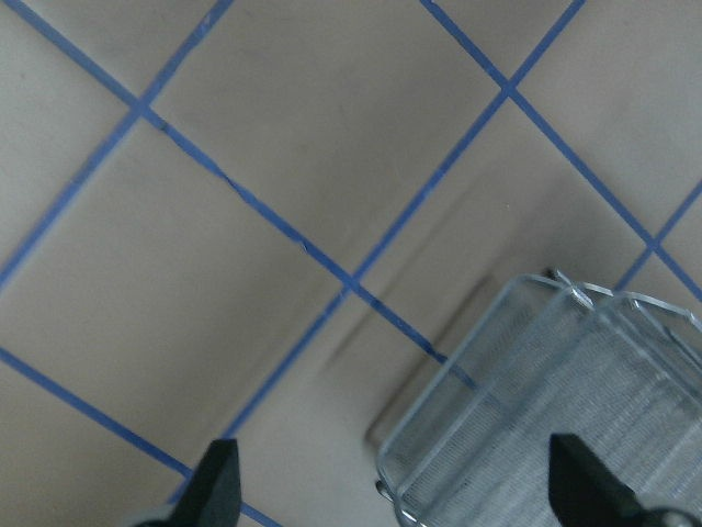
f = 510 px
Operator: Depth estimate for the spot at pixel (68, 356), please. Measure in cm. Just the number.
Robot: 44.8
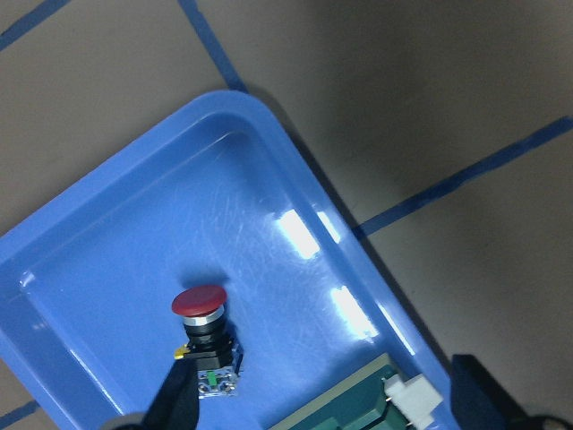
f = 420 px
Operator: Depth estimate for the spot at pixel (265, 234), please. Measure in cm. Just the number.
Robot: 29.3
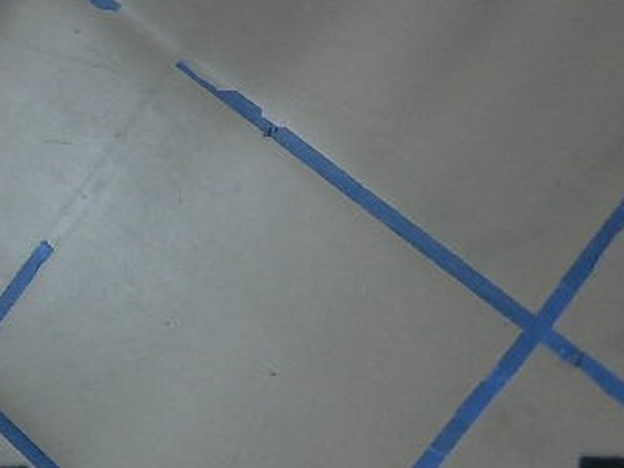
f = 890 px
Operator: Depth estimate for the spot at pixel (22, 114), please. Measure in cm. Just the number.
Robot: 53.4
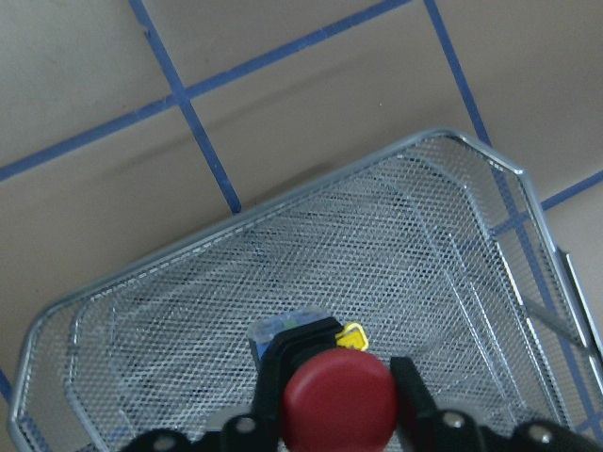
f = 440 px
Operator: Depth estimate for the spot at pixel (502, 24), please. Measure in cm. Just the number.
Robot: 40.9
